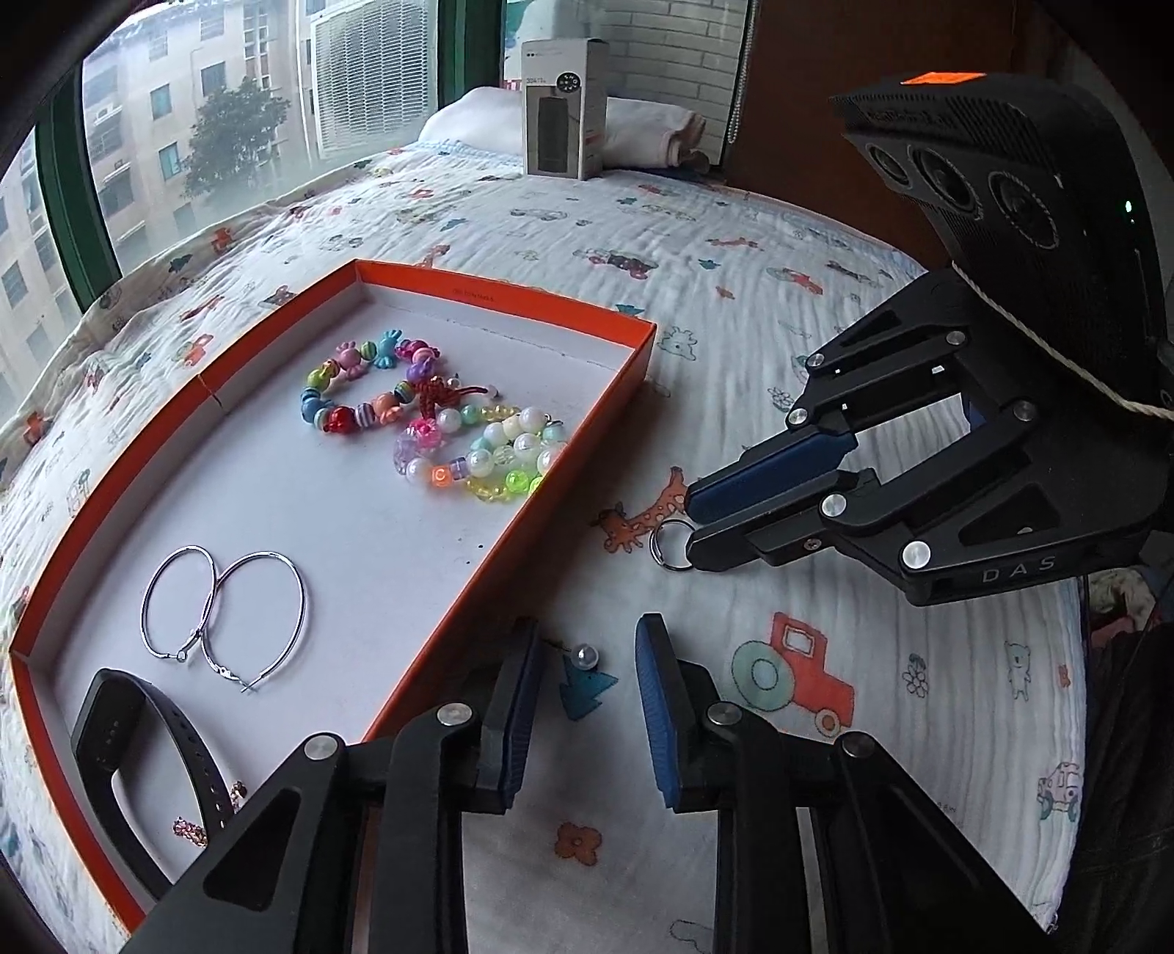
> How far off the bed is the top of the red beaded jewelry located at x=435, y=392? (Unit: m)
0.016 metres
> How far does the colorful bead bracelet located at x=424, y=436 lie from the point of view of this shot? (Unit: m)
0.161 metres
